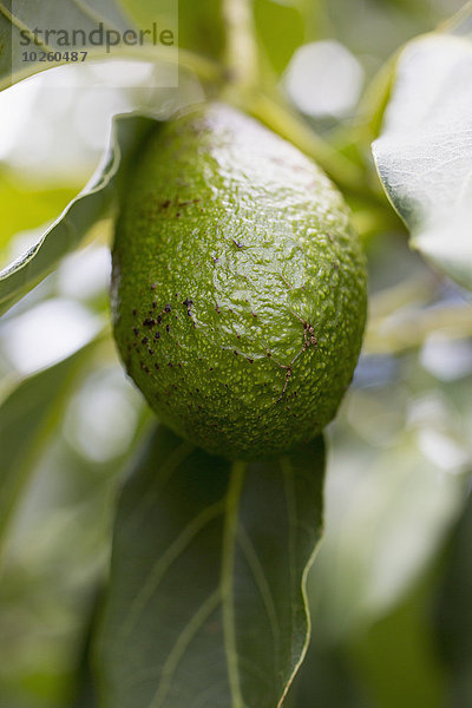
| point (x=310, y=240) vs point (x=448, y=264) depth delta | 54 mm |
| point (x=216, y=89) vs point (x=155, y=182) depth delta | 54 mm |
| distance camera to the green avocado fruit | 273 mm |
| 3D dist point (x=216, y=89) to the green avocado fruit at (x=236, y=284) | 108 mm |
| real distance point (x=155, y=182) to point (x=310, y=240) | 51 mm |
